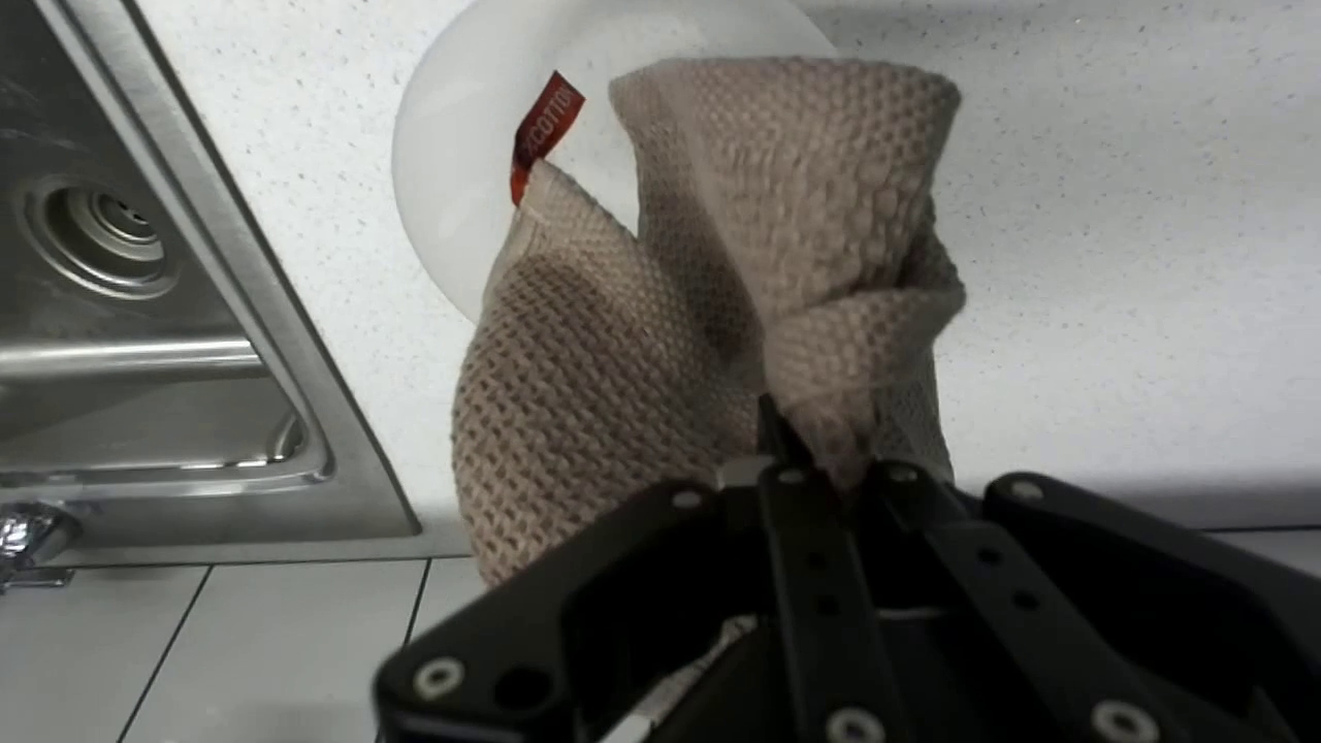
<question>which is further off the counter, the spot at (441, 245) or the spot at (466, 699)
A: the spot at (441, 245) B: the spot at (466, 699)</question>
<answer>B</answer>
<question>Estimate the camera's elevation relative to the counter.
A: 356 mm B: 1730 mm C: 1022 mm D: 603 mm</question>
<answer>A</answer>
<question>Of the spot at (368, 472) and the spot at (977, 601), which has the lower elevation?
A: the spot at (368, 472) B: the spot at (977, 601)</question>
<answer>A</answer>
